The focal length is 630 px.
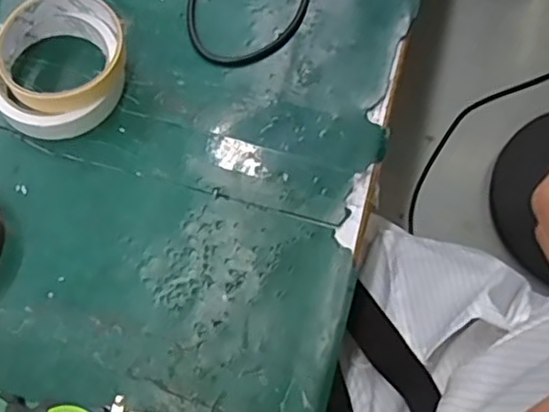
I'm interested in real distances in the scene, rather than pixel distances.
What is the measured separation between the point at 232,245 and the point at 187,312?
52 mm

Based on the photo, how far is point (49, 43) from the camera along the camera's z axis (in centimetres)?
45.2

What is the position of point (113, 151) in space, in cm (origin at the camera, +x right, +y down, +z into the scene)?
(-10.9, -3.7, 42.3)

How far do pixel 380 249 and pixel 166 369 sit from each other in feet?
0.870

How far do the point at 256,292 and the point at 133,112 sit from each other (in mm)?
152

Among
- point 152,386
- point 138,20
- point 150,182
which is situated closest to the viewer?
point 152,386

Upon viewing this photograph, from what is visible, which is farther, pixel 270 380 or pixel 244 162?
pixel 244 162

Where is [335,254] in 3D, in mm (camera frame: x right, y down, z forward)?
(37, 31, 404)

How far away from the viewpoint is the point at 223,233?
405mm

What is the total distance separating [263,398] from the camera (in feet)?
1.211

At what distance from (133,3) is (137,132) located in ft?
0.345

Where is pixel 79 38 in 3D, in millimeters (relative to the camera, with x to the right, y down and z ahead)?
(-142, -121, 454)

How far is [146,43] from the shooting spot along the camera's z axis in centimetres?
45.3

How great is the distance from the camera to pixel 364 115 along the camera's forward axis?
44.0 cm

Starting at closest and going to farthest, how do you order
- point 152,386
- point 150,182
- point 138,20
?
point 152,386
point 150,182
point 138,20

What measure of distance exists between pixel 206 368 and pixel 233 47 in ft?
0.737

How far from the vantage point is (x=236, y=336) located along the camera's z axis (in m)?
0.381

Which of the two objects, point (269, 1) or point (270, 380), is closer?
point (270, 380)

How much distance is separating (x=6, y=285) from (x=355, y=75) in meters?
0.272

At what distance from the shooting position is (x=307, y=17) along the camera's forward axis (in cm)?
46.6

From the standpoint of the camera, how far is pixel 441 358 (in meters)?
0.488

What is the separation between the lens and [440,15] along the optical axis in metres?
1.358

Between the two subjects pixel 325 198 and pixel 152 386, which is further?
pixel 325 198
